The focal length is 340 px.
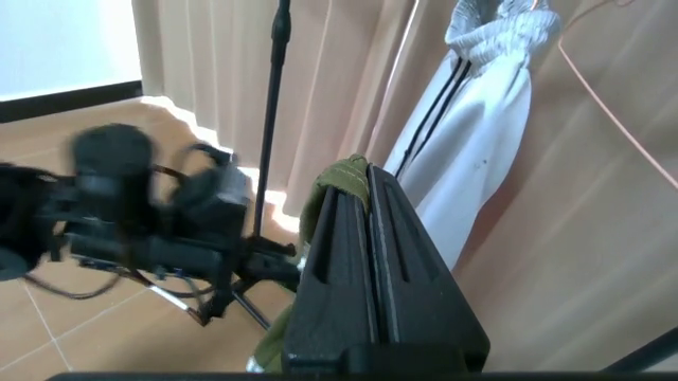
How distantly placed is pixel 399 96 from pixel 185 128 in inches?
39.86

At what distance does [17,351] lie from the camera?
2.597 ft

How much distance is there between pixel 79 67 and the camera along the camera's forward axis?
4.797ft

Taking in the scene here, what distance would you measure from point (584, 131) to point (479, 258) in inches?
15.09

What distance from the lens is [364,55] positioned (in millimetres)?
747

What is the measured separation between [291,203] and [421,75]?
592 millimetres

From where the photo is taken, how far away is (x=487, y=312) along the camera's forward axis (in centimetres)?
91.8

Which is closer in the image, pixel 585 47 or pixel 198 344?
pixel 585 47

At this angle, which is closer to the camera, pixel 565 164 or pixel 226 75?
pixel 565 164

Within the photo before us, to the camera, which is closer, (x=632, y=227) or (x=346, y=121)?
(x=632, y=227)

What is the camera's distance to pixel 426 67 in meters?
0.687

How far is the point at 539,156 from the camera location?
65.9 cm

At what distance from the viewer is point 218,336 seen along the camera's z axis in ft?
2.896

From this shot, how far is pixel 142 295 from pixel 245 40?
0.741 metres

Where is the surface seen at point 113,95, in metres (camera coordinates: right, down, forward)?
(-0.998, -0.422, 1.517)

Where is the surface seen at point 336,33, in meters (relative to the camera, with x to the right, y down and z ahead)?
(-0.002, -0.335, 0.730)

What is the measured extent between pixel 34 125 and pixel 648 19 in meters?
1.819

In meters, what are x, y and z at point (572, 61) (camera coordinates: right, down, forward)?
(0.389, -0.212, 0.560)

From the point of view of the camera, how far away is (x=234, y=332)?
0.896 m

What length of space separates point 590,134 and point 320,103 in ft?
1.837

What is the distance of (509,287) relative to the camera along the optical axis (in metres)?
0.844
